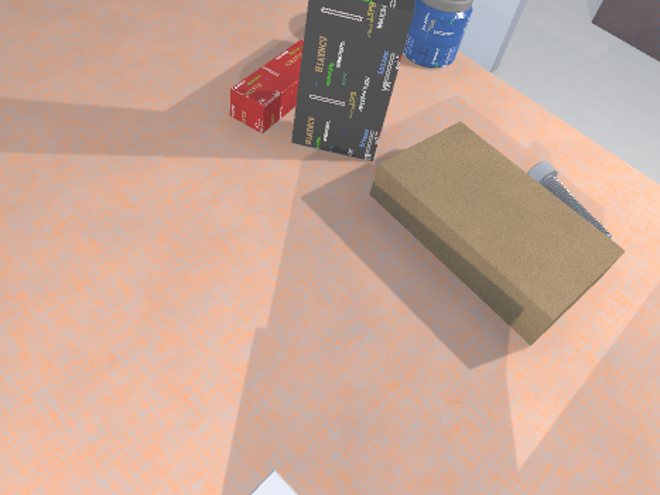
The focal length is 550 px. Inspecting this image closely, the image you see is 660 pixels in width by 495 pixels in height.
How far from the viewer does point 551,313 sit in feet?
1.487

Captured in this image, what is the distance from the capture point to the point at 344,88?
0.532 meters

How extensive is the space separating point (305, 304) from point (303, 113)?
0.674 ft

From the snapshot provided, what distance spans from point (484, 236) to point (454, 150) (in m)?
0.113

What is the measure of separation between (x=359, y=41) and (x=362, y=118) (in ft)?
0.281

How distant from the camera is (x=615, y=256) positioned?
1.648ft

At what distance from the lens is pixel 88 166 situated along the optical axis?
0.540 m

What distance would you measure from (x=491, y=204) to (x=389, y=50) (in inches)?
6.82

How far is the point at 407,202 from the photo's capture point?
1.726 feet

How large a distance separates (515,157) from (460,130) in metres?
0.101

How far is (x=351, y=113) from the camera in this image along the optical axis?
555 millimetres

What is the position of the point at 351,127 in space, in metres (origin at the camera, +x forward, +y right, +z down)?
(0.569, 0.023, -0.125)

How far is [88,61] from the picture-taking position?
63.3 cm

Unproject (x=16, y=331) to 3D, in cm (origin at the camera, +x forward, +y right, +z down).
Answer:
(43.2, -23.4, 6.2)

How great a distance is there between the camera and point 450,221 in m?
0.500

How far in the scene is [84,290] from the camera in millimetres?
460

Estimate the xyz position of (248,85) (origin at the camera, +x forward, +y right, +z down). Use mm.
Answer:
(588, -87, -174)
